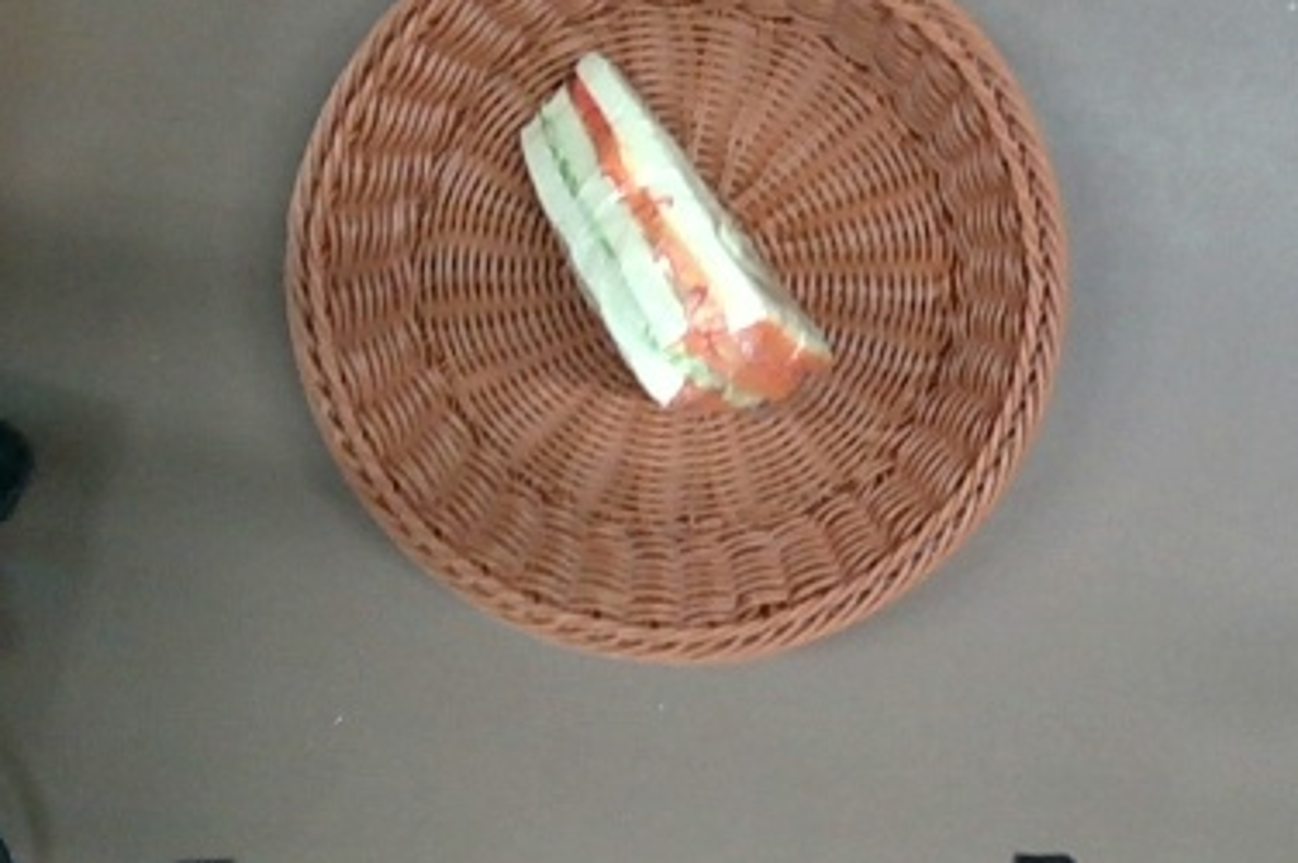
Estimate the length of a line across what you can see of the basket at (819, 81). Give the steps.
True span ≈ 29.4 cm
Edges: (288, 276), (1064, 276)
Span in pixels = 1064 - 288 = 776 px
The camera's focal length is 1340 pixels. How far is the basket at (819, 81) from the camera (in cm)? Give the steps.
Depth = focal length × true span / span in pixels = 1340 × 29.4 / 776 = 50.8 cm
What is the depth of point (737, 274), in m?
0.449
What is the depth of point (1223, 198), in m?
0.566
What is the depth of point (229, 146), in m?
0.552
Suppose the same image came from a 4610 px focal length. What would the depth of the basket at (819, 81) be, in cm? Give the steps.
Depth = focal length × true span / span in pixels = 4610 × 29.4 / 776 = 174.7 cm
